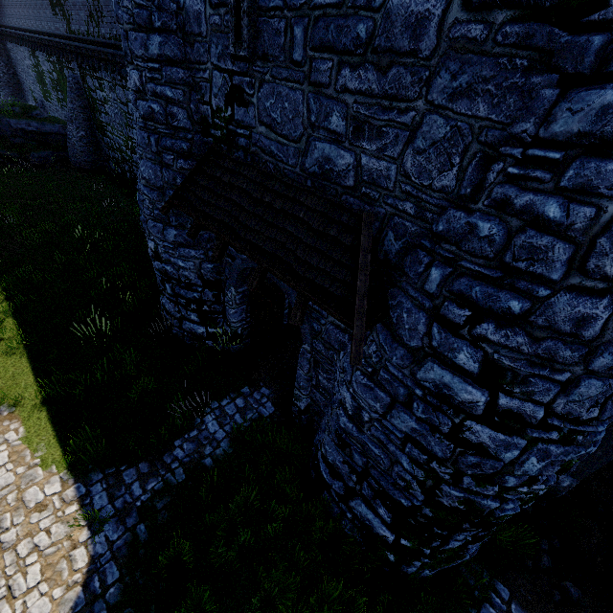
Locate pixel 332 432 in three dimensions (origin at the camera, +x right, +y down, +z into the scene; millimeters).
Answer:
(581, 2779, 6762)

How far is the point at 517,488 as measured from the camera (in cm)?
443

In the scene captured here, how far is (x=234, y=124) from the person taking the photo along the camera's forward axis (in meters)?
6.19

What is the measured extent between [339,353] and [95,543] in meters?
6.24

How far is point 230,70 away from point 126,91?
48.7 feet

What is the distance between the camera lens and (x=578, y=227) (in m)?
2.87

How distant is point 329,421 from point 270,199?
5057 millimetres

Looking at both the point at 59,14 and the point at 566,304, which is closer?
the point at 566,304

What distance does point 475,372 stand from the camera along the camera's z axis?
381cm

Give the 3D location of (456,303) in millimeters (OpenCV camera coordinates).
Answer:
(1879, -42, 3842)

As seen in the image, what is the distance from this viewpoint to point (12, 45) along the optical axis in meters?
30.3

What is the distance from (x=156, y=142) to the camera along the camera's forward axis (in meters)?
7.52

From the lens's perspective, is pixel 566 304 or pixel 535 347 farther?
pixel 535 347

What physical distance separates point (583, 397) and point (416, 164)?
3.37 m

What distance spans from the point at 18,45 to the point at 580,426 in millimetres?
46966

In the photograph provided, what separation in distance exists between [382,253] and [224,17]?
493cm

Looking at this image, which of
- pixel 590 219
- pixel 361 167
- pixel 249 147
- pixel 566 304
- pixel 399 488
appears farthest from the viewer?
pixel 249 147

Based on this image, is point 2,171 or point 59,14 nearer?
point 59,14

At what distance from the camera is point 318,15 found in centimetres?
411

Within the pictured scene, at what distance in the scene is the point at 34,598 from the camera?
17.8ft

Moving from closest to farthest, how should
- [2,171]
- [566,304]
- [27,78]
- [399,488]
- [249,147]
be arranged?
[566,304]
[399,488]
[249,147]
[2,171]
[27,78]

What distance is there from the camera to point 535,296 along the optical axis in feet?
10.6

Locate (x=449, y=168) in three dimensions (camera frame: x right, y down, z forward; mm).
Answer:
(1719, -1662, 3680)
